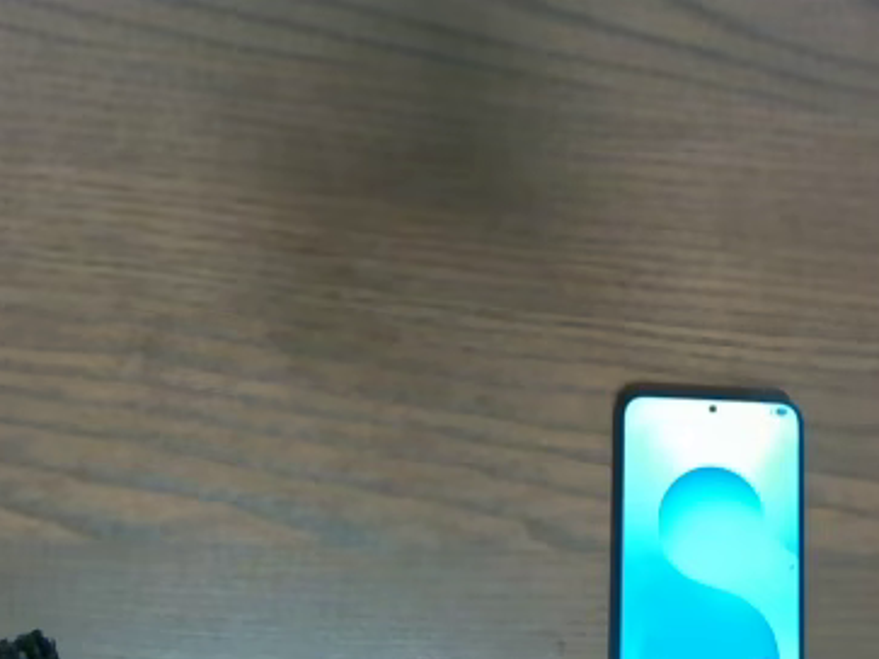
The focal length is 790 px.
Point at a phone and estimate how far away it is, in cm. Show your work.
Location: (708, 442)
Opposite edges: (613, 597), (802, 601)
Size in pixels = √((802 − 613)² + (601 − 597)²) = 189 px
Actual size ≈ 7.5 cm
Depth = focal length × actual size / size in pixels = 790 × 7.5 / 189 = 31.3 cm
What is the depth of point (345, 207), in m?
0.308
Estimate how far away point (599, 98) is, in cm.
32.3
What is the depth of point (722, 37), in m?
0.332
